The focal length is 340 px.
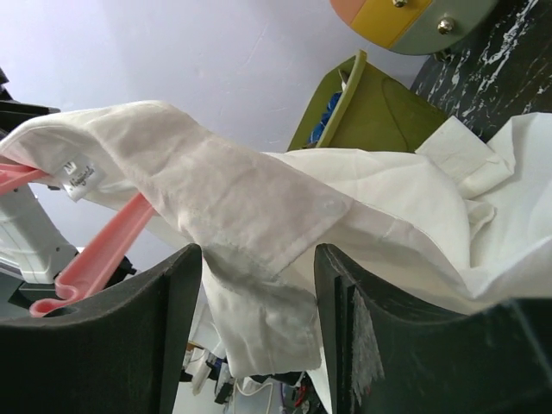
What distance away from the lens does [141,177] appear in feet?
0.526

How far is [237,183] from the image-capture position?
160 millimetres

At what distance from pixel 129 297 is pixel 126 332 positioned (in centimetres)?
1.6

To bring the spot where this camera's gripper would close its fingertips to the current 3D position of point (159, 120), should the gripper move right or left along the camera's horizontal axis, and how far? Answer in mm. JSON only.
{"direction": "left", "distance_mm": 53}

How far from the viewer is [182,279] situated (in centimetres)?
11.1

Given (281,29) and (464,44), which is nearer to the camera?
(464,44)

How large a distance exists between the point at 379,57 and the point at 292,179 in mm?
651

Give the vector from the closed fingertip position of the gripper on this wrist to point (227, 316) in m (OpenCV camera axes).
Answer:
(-0.016, 0.035, 0.016)

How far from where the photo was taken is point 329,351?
4.52 inches

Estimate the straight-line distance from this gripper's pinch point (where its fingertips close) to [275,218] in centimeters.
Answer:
1.6

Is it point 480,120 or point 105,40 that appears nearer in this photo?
point 480,120

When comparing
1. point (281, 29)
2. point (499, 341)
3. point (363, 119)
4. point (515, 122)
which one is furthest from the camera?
point (281, 29)

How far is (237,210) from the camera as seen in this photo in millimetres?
154

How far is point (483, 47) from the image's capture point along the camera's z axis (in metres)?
0.478

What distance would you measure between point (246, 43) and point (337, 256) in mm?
691

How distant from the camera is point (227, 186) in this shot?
0.521 feet

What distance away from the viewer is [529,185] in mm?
300

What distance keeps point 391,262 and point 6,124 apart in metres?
0.328

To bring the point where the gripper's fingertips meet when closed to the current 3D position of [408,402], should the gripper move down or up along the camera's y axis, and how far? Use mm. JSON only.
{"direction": "down", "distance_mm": 17}

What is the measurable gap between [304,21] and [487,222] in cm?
55.2

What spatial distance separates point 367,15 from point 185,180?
1.672ft

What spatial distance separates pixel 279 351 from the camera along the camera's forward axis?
0.559 ft

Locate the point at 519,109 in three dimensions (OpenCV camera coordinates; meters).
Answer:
(0.256, -0.105, 0.353)

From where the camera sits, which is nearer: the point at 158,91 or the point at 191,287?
the point at 191,287

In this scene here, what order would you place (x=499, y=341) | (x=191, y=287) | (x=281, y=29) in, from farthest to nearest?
(x=281, y=29), (x=191, y=287), (x=499, y=341)

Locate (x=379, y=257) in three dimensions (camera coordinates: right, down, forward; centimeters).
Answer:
(5.0, 2.3, 16.5)

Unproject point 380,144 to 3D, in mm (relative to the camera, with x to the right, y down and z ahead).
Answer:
(126, -80, 411)
